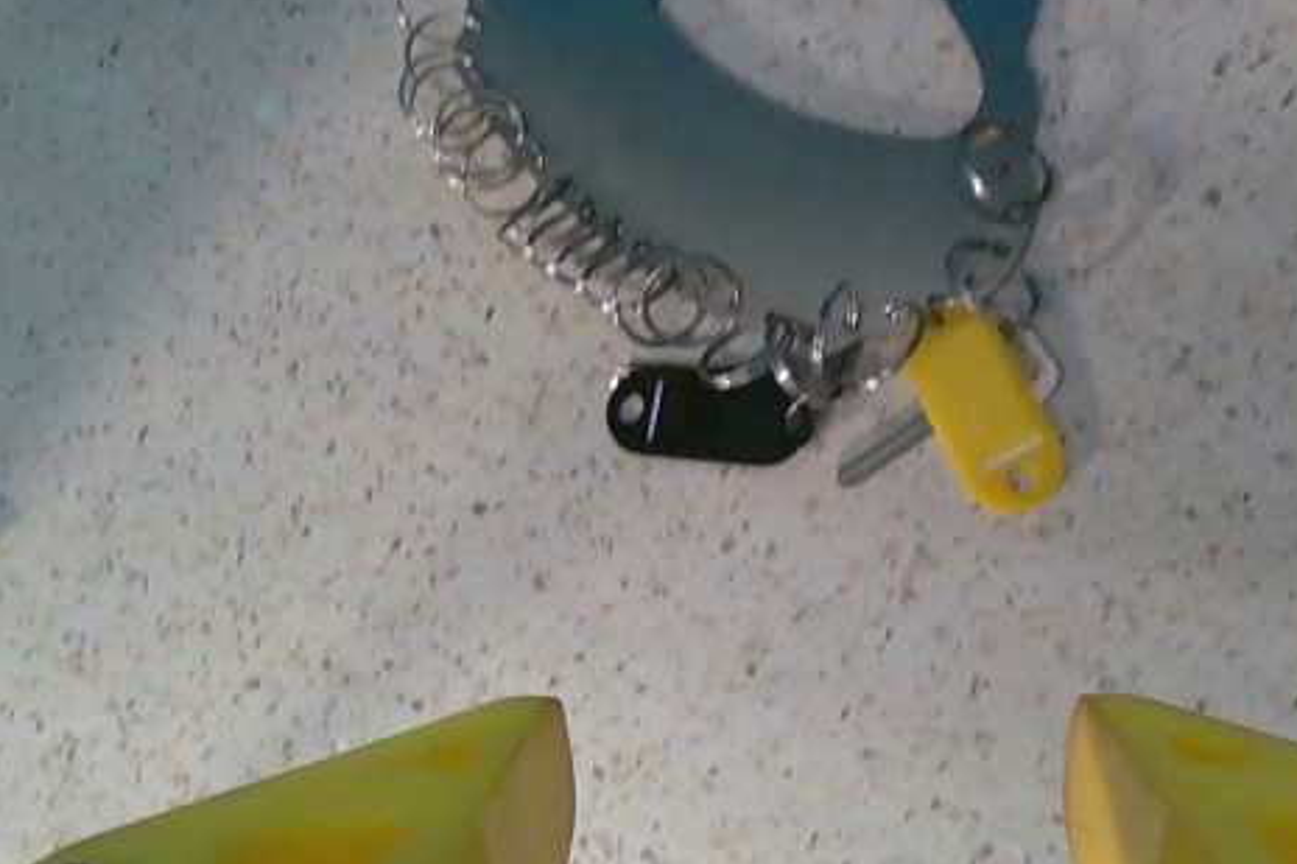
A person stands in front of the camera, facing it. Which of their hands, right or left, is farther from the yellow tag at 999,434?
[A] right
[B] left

A

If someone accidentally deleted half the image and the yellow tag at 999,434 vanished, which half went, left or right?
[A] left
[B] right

B

